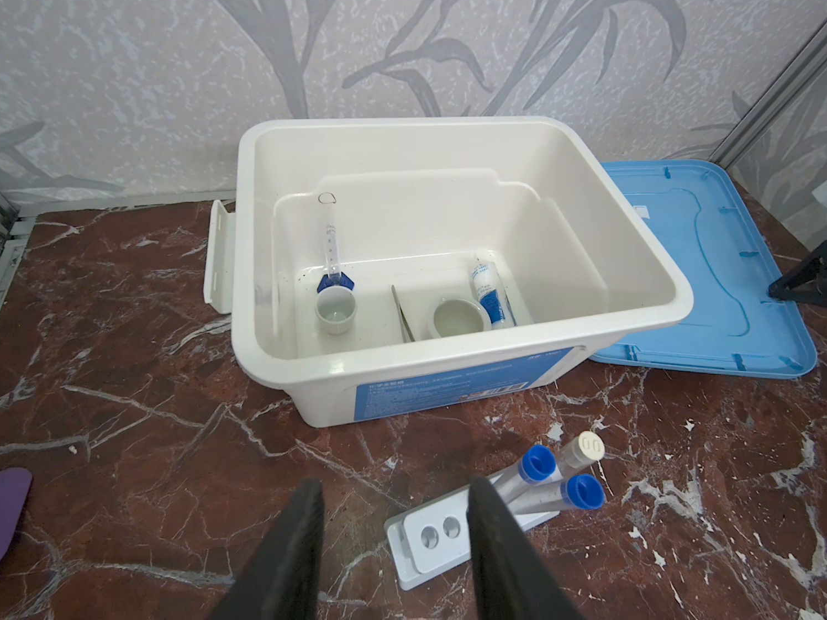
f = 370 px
[request] Is the gripper's fingertip position past the white rack near column 433, row 536 after moving 2.6 in forward? Reply YES or NO.
[reply] NO
[request] Horizontally in the frame, is the blue-labelled vial near column 488, row 295 to the right or left of the hand?
[reply] Right
[request] Regarding the picture, is the white rack near column 433, row 536 down or up from the blue-labelled vial near column 488, row 295?
[reply] Down
[request] In this image, should the gripper shift left or right to widen the gap between itself and the white rack near column 433, row 536?
[reply] Left
